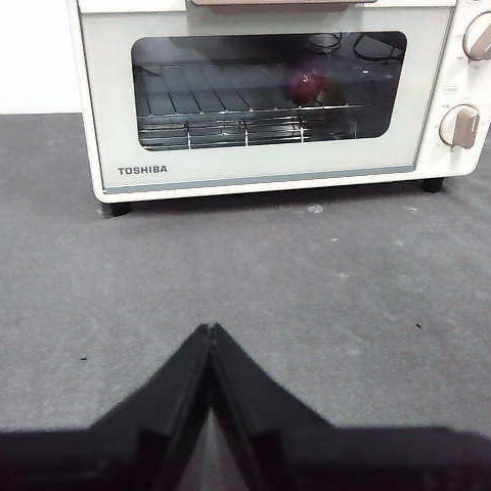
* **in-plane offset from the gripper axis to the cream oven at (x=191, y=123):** left 2 centimetres, up 3 centimetres
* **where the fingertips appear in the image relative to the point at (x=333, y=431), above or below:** above
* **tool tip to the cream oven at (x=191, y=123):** 29 centimetres
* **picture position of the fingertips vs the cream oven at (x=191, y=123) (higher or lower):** lower
